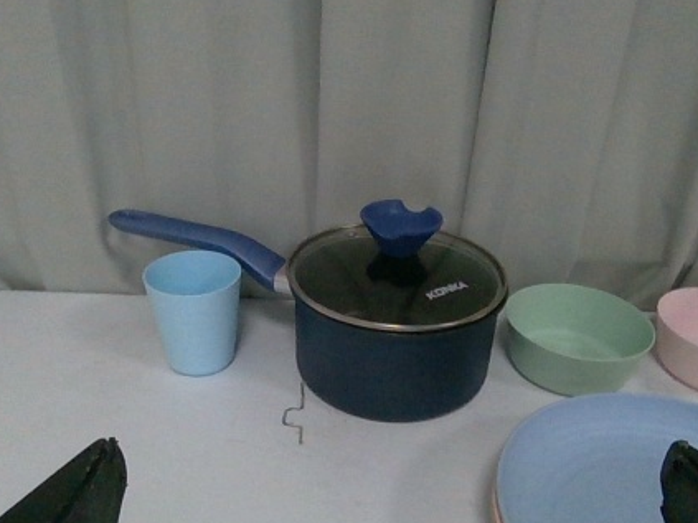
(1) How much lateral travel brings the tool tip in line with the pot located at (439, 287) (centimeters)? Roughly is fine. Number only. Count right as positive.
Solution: 8
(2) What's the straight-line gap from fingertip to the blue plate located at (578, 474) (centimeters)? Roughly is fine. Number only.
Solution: 39
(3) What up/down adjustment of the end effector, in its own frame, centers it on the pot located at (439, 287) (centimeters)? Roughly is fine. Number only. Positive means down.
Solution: 16
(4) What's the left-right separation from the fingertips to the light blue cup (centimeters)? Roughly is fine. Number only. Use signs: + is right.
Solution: -11
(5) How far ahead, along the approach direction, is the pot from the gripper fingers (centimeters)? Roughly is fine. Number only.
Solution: 35
